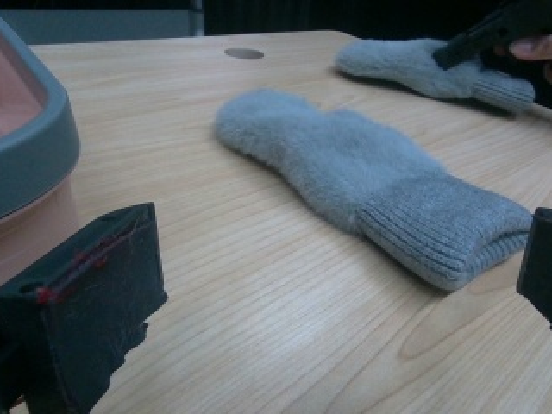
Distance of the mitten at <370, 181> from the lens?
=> 21.9 cm.
